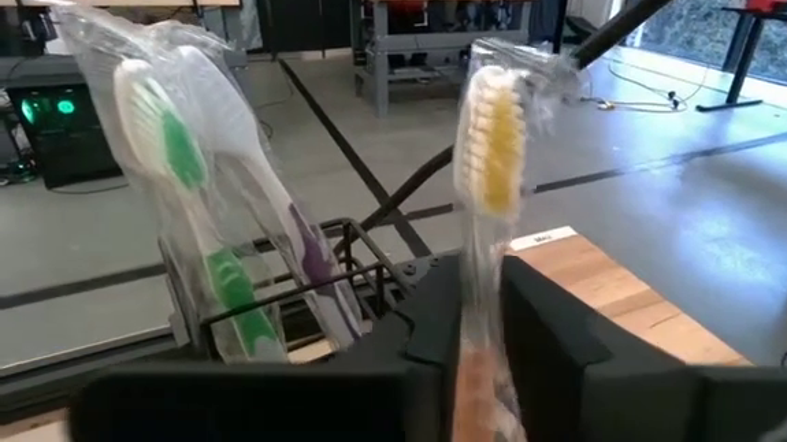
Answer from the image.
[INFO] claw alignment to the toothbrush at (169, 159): 7.2 centimetres to the left; 2.8 centimetres up.
